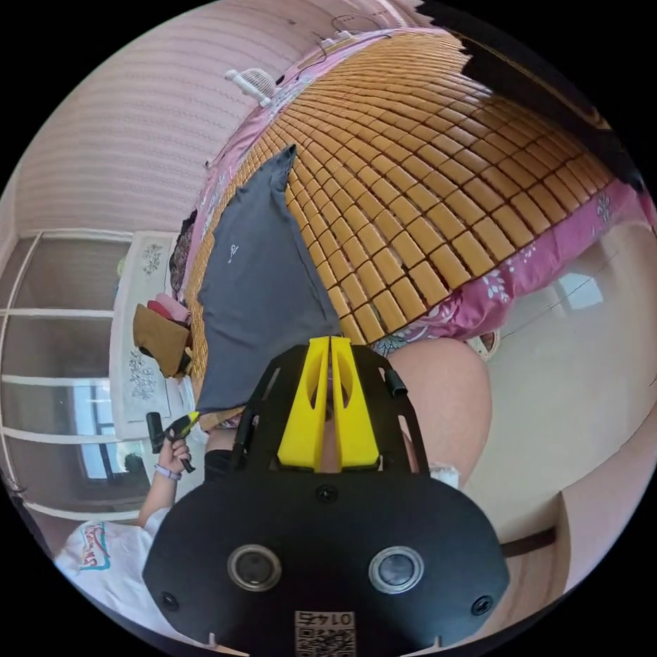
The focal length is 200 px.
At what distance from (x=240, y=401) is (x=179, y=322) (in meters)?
0.557

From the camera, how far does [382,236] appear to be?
180 mm

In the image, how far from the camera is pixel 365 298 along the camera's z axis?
7.43 inches

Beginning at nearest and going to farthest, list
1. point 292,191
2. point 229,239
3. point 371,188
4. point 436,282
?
1. point 436,282
2. point 371,188
3. point 292,191
4. point 229,239

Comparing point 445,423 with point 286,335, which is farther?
point 286,335

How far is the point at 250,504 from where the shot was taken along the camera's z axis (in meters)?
0.037

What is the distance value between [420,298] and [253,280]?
0.921 ft

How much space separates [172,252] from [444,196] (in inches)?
78.02

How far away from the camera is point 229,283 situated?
41.8 centimetres

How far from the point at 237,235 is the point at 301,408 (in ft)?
1.566

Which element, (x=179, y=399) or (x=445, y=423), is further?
(x=179, y=399)

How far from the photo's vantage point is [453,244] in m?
0.134

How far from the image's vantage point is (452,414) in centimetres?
10.7

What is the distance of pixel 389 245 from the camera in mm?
175

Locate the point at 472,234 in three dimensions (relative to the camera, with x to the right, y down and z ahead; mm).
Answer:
(114, -76, 123)

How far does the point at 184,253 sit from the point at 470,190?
1.391m

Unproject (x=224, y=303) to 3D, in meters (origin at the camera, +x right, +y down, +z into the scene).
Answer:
(-0.246, -0.062, 0.432)

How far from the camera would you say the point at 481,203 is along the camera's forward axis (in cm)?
11.5

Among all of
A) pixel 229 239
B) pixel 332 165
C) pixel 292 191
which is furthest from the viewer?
pixel 229 239

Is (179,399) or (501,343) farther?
(179,399)

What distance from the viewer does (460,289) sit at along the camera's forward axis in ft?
0.465

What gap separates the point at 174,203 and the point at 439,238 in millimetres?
2042

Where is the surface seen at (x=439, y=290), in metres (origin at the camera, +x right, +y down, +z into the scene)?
(0.089, -0.031, 0.144)
